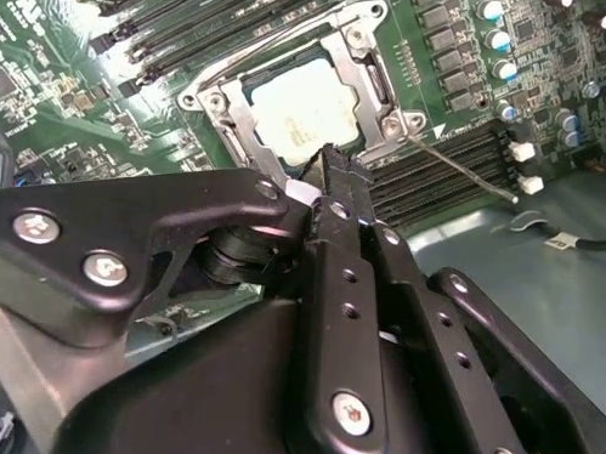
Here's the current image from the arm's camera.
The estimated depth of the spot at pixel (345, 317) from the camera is 8.1cm.
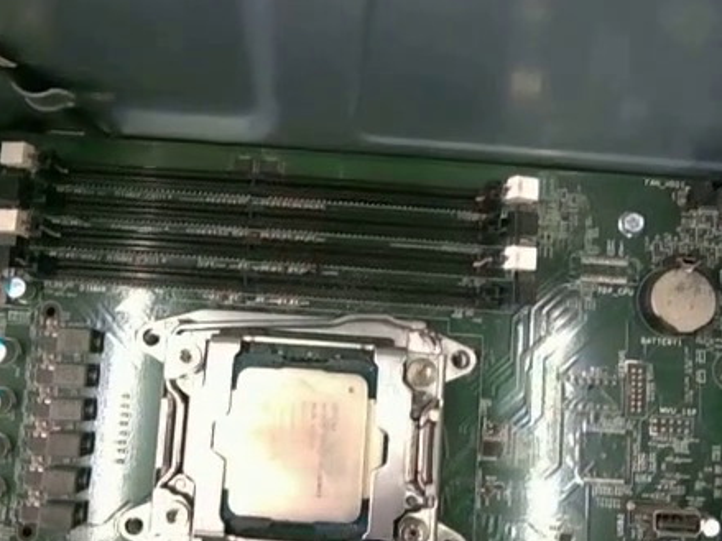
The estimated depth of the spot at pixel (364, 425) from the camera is 18.7cm.
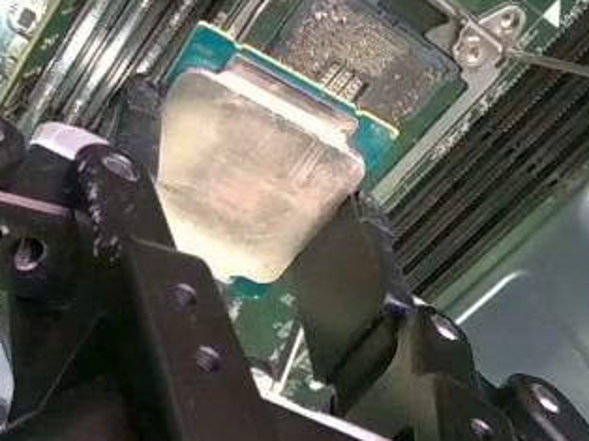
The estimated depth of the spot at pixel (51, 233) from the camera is 10.2cm.
